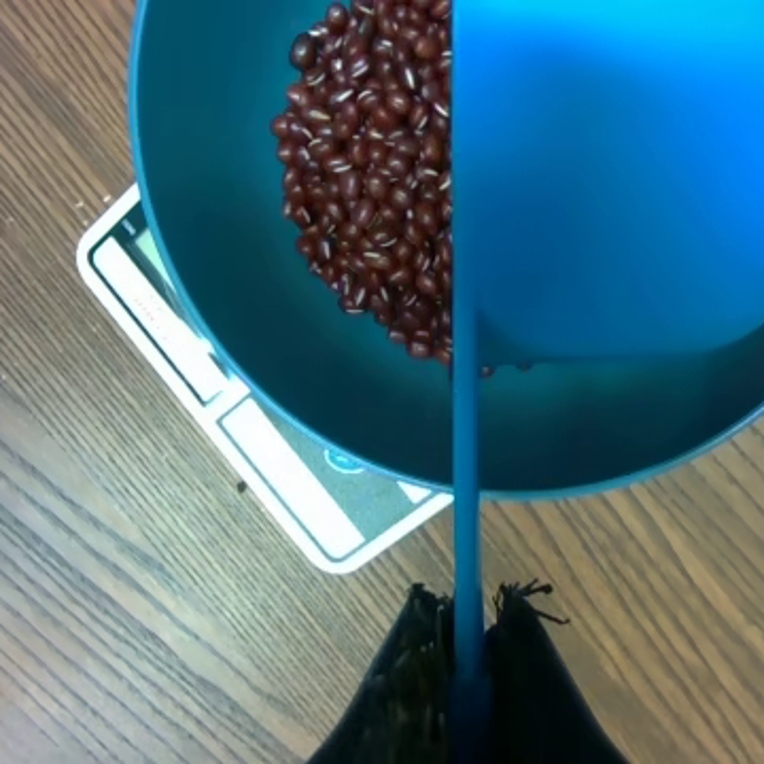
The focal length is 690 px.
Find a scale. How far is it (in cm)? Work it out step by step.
Location: (346, 510)
Edges: (84, 236), (394, 541)
Apparent span = √((394 − 84)² + (541 − 236)²) = 435 px
Actual span ≈ 15.3 cm
Depth = focal length × actual span ÷ apparent span = 690 × 15.3 ÷ 435 = 24.3 cm
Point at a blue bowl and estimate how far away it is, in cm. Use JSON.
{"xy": [591, 425], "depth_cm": 18.1}
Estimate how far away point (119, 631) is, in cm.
27.2
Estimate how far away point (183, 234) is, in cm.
15.6
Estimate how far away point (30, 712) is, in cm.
27.8
